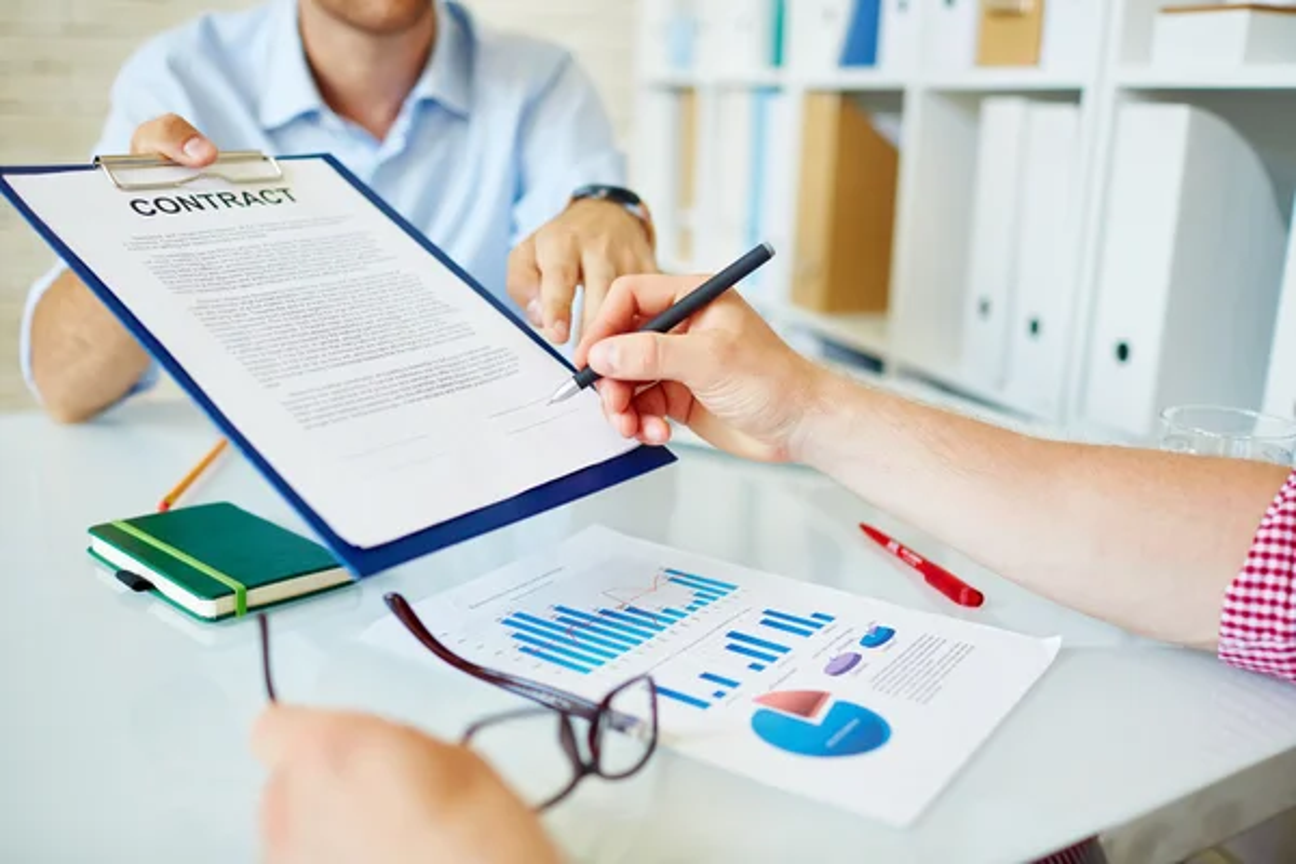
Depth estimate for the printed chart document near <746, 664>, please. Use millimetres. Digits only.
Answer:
765
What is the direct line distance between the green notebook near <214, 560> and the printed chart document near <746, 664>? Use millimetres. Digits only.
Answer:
271
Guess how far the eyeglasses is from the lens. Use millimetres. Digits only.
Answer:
728
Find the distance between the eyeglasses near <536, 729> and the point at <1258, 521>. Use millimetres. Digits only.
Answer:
339
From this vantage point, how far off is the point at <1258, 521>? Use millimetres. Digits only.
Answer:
790
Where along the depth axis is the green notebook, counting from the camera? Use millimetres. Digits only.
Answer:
849
